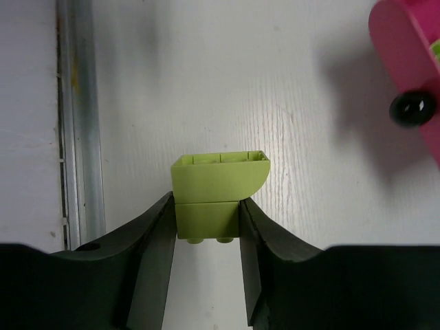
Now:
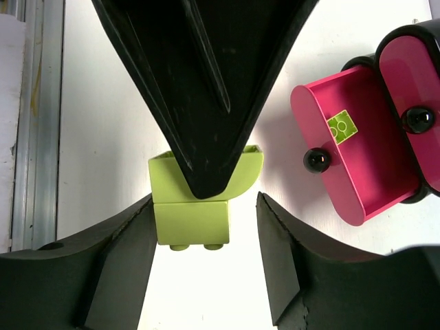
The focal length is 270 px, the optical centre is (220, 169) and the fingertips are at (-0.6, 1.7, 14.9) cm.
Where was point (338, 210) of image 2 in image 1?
out of view
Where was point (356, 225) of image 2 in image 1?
out of view
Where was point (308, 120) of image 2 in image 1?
[398, 52]
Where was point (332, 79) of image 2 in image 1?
out of view
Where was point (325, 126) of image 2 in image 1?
[426, 56]
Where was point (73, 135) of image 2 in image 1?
[111, 109]
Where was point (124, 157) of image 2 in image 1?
[162, 129]
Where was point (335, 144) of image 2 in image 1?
out of view
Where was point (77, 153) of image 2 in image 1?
[116, 128]
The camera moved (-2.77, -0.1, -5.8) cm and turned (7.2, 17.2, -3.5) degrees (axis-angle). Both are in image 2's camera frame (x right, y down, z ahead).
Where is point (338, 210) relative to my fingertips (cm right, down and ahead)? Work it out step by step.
In image 1: out of view, so can't triangulate
Estimated depth ≈ 32.9 cm
Right of the camera = (x − centre x) × depth ÷ focal length = (338 − 220) × 32.9 ÷ 270 = 14.4 cm
Down from the camera = (y − centre y) × depth ÷ focal length = (210 − 169) × 32.9 ÷ 270 = 5.0 cm
Offset = (right, down, depth) − fingertips = (14.4, 5.0, 32.9) − (-0.6, 1.7, 14.9) = (15.0, 3.3, 18.0) cm
Between the fingers? no
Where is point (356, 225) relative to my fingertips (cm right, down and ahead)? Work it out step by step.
In image 1: out of view, so can't triangulate
Estimated depth ≈ 31.1 cm
Right of the camera ≈ 15.9 cm
Down from the camera ≈ 6.6 cm
Offset = (right, down, depth) − fingertips = (15.9, 6.6, 31.1) − (-0.6, 1.7, 14.9) = (16.5, 4.9, 16.2) cm
Between the fingers? no
